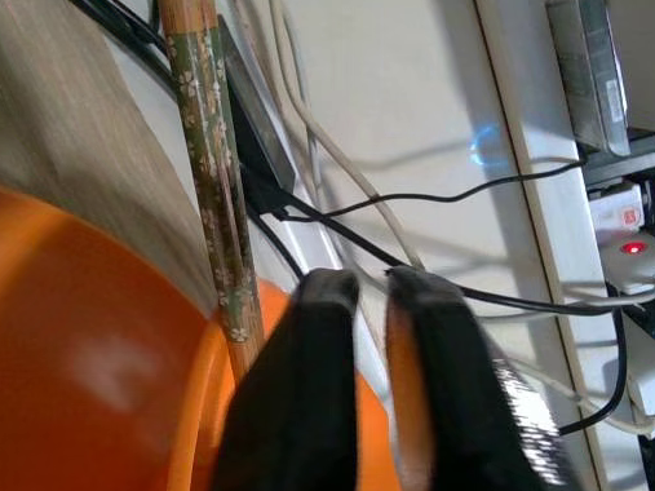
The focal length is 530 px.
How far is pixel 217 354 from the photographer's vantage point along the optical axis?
0.127 metres

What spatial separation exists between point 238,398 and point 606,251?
1.564 ft

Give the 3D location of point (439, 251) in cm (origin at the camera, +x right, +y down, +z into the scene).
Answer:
(9.8, 0.7, 45.6)

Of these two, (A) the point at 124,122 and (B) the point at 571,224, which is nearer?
(A) the point at 124,122

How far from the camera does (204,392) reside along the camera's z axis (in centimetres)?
11.9

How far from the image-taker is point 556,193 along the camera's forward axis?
40.1 cm

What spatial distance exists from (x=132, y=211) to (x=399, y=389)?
0.178m

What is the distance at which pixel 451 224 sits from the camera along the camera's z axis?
1.453 ft

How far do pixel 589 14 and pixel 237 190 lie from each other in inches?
11.85

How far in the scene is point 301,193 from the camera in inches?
16.23

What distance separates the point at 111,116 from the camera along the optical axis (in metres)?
0.233

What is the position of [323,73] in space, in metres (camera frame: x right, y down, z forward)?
(-0.003, -0.132, 0.400)

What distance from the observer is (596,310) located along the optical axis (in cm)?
41.0

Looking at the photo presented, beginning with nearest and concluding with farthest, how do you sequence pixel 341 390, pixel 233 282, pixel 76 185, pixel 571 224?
pixel 341 390, pixel 233 282, pixel 76 185, pixel 571 224

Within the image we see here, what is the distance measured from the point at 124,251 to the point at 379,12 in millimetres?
285

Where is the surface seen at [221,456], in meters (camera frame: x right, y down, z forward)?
(-0.013, 0.026, 0.065)

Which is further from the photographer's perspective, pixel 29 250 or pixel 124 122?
pixel 124 122

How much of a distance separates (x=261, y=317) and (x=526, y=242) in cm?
36.6

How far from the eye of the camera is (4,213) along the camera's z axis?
14.1 cm

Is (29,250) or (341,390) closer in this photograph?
(341,390)

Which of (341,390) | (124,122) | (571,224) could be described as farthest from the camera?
(571,224)

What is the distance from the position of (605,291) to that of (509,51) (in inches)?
8.33

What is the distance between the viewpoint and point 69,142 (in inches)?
7.78
